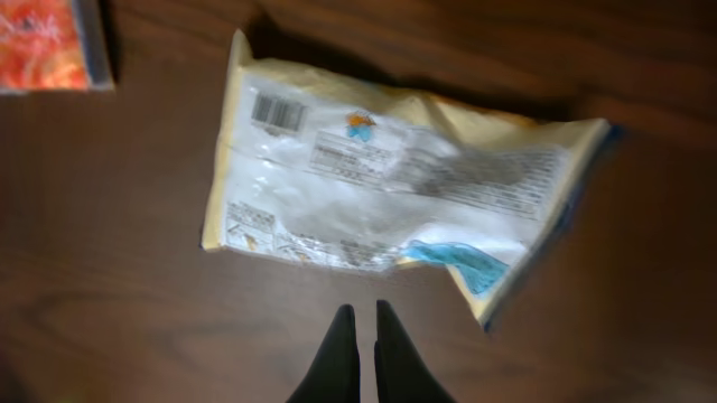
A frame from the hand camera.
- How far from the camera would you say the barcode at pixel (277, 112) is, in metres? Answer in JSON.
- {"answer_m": 0.195}
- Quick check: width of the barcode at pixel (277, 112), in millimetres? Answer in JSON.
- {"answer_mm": 15}
